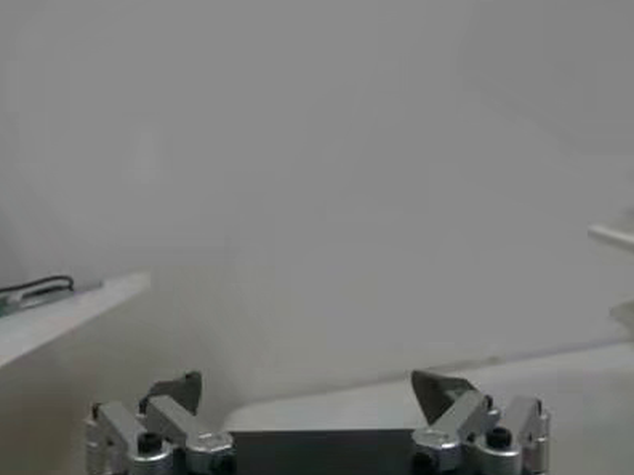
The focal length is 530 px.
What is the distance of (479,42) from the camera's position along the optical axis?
2.054 feet

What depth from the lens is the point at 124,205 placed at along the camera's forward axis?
0.70 m

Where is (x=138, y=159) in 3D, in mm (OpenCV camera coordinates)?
(-238, -104, 687)

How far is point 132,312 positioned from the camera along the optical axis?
714mm

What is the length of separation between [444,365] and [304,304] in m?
0.19

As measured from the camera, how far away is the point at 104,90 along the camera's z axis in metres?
0.68

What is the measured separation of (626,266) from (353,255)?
1.049 ft

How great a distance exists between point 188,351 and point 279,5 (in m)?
0.46

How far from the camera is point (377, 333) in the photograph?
68.0cm

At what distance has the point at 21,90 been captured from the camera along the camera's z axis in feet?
2.28

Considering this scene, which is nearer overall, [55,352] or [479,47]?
[479,47]

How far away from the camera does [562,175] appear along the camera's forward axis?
2.078 feet

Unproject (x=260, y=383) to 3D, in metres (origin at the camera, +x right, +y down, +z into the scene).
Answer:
(-0.078, 0.198, 0.706)

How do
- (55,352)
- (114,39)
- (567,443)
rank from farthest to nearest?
(55,352), (114,39), (567,443)

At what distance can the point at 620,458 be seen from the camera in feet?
1.38

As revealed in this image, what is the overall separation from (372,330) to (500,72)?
343mm

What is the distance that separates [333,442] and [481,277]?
0.52 metres

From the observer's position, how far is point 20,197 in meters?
0.71

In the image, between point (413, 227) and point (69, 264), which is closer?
point (413, 227)

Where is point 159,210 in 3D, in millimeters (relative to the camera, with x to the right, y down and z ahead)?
(-212, -36, 692)

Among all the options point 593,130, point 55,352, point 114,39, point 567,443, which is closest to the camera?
point 567,443

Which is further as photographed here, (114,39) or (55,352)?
(55,352)

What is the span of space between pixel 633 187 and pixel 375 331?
0.34 m
